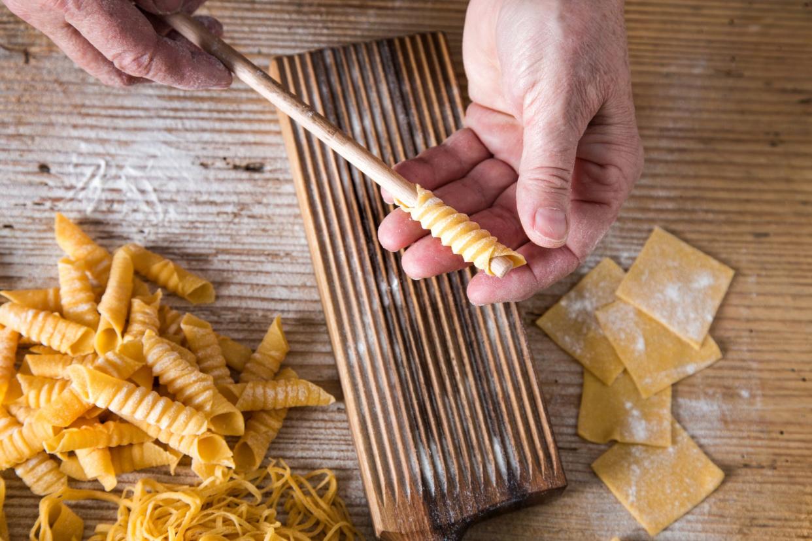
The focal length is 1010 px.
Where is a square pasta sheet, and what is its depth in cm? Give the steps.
Location: (584, 323)
Edges: (586, 367), (593, 268)
Apparent size = √((593 − 586)² + (367 − 268)²) = 99 px
Physical size ≈ 4.6 cm
Distance from the camera = focal length × physical size / apparent size = 1010 × 4.6 / 99 = 46.9 cm
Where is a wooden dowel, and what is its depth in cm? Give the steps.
Location: (305, 115)
Edges: (164, 16), (507, 271)
Apparent size = √((507 − 164)² + (271 − 16)²) = 427 px
Physical size ≈ 17.0 cm
Distance from the camera = focal length × physical size / apparent size = 1010 × 17.0 / 427 = 40.2 cm
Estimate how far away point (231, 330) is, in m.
0.460
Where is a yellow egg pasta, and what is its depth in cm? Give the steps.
Location: (136, 402)
Edges: (67, 372), (204, 427)
Apparent size = √((204 − 67)² + (427 − 372)²) = 148 px
Physical size ≈ 5.9 cm
Distance from the camera = focal length × physical size / apparent size = 1010 × 5.9 / 148 = 40.3 cm
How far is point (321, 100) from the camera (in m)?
0.461
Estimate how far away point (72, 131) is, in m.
0.475
